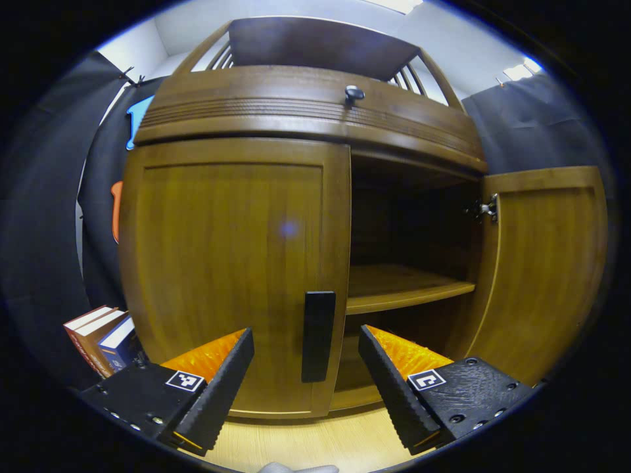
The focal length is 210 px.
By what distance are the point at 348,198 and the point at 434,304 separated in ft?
1.16

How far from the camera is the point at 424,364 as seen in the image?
3.19 inches

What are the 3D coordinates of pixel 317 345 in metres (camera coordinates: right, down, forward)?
(0.003, 0.129, 0.194)

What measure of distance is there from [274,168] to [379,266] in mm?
386

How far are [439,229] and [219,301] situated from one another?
42.2cm

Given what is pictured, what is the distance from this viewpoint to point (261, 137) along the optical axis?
0.19 metres

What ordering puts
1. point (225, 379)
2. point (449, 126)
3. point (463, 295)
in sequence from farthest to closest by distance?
point (463, 295)
point (449, 126)
point (225, 379)

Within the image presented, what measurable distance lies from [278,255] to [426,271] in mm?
354

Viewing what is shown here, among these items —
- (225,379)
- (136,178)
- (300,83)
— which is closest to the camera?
(225,379)

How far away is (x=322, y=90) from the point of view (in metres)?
0.20

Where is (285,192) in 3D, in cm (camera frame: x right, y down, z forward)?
(-2.9, -4.9, 19.8)

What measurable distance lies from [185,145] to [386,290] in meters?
0.34

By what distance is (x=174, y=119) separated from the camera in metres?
0.16

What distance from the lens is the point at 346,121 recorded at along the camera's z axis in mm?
205

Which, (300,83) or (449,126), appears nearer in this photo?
(300,83)

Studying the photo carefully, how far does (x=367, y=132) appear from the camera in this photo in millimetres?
210

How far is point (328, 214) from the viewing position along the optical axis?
20.7 cm

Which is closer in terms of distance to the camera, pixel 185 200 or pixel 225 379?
pixel 225 379

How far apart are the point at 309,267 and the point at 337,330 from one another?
0.294ft

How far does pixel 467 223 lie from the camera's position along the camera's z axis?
30.9 centimetres

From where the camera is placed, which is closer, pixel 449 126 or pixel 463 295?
pixel 449 126

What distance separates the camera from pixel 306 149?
7.84 inches

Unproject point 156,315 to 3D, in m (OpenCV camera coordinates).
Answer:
(-0.182, 0.103, 0.175)
